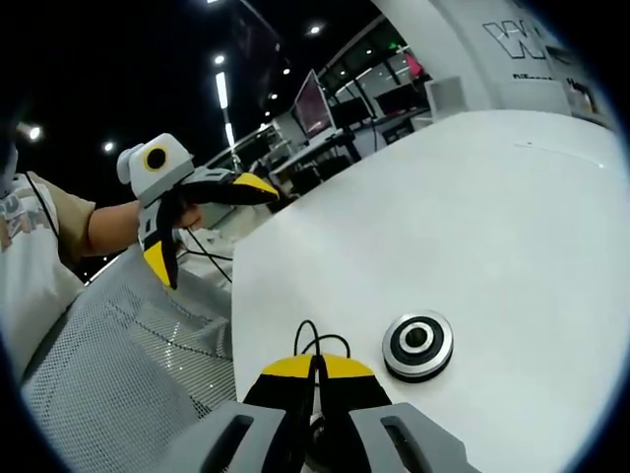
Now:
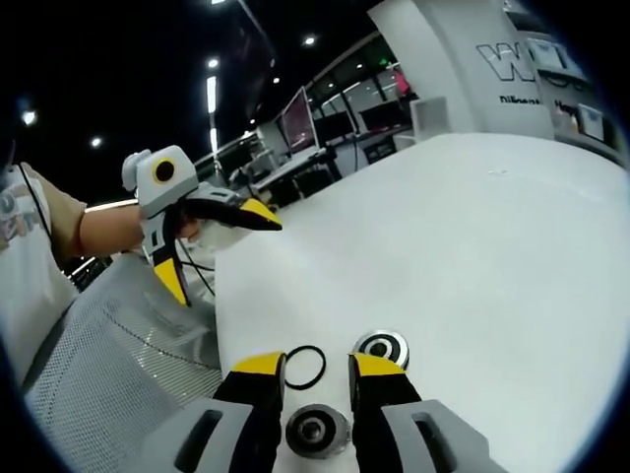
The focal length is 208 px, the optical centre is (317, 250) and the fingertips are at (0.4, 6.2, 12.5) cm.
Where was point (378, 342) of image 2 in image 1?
[416, 327]
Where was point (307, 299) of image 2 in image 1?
[329, 282]
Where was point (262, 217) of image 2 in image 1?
[255, 188]
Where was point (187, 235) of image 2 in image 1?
[189, 222]
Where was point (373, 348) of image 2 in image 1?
[410, 334]
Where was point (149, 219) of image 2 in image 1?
[145, 208]
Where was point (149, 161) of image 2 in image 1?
[140, 151]
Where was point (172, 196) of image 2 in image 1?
[167, 183]
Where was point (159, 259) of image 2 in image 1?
[149, 244]
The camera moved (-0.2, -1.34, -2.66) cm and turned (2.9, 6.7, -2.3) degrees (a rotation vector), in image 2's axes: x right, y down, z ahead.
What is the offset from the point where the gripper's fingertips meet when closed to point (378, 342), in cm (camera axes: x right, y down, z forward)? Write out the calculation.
Match in image 1: (416, 327)
Lens distortion: too large to triangulate
Depth: about 13.6 cm
Right of the camera: about 4.4 cm
Down from the camera: about 6.7 cm
Offset = (right, down, depth) - fingertips = (4.4, 6.7, 13.6) - (0.4, 6.2, 12.5) = (4.0, 0.5, 1.1) cm
If I closed now, would that point be between the fingertips? maybe
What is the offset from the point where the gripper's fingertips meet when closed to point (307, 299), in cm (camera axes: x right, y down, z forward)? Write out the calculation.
Match in image 1: (329, 282)
Lens distortion: small
Without the rotation = (329, 282) rotated by (-2.9, -6.7, 2.3) degrees = (303, 293)
Parallax in y = 293 - 299 = -6 px, too small to triangulate
Depth: about 24.2 cm
Right of the camera = (x - centre x) * depth / focal length = (307 - 317) * 24.2 / 208 = -1.2 cm
Down from the camera = (y - centre y) * depth / focal length = (299 - 250) * 24.2 / 208 = 5.7 cm
Offset = (right, down, depth) - fingertips = (-1.2, 5.7, 24.2) - (0.4, 6.2, 12.5) = (-1.6, -0.5, 11.7) cm
If I closed now, would that point be between the fingertips? no
